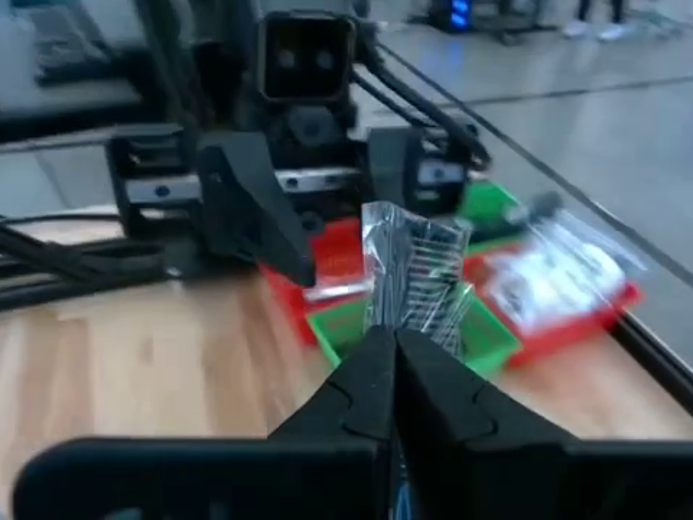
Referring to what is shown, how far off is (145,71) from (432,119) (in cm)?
75.4

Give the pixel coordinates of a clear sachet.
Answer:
(412, 283)

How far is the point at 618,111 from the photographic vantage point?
3.339 metres

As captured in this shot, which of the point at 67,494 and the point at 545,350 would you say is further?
the point at 545,350

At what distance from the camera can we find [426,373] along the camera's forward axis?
3.08 inches

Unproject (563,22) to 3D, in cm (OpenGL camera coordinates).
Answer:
(224.9, 245.6, -480.7)

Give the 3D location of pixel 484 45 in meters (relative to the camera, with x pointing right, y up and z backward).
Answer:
(1.357, 2.108, -4.585)

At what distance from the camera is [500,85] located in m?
3.676

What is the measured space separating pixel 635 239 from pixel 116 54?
7.223 ft

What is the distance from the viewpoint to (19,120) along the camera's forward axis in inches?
28.27

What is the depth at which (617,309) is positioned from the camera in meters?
0.444

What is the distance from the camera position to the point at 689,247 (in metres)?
2.095

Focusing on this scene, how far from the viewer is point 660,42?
4.738 metres

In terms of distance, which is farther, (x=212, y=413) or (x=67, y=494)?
(x=212, y=413)

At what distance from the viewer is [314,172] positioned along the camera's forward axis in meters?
0.232

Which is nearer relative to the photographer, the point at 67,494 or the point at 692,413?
the point at 67,494

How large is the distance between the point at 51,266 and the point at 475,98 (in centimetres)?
343.3

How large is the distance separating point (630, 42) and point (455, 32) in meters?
1.767
